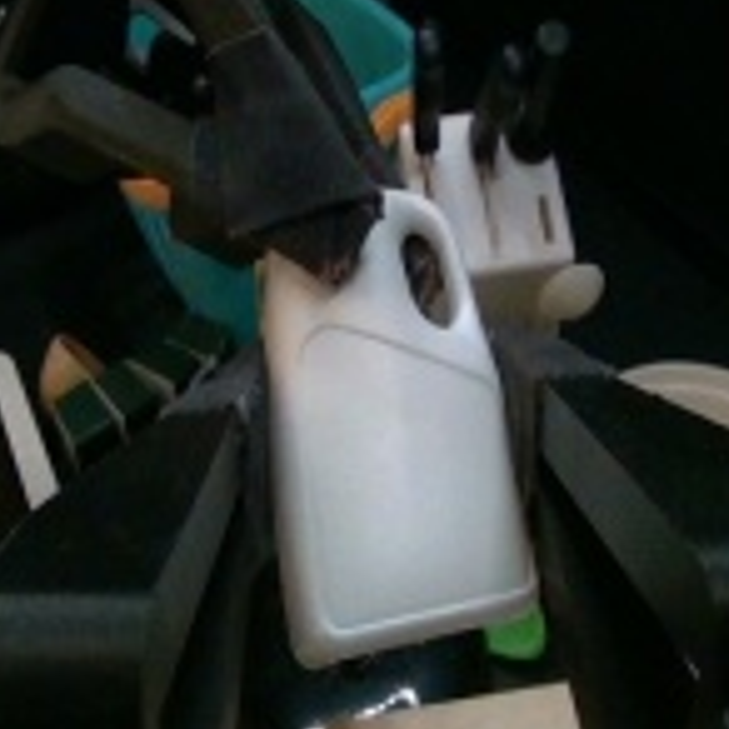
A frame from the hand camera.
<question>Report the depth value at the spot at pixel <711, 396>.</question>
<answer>0.415 m</answer>
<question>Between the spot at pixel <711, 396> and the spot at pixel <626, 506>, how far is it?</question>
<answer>0.357 m</answer>
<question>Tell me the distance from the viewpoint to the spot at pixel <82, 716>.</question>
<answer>0.073 m</answer>
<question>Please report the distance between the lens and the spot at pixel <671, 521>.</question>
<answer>0.081 m</answer>
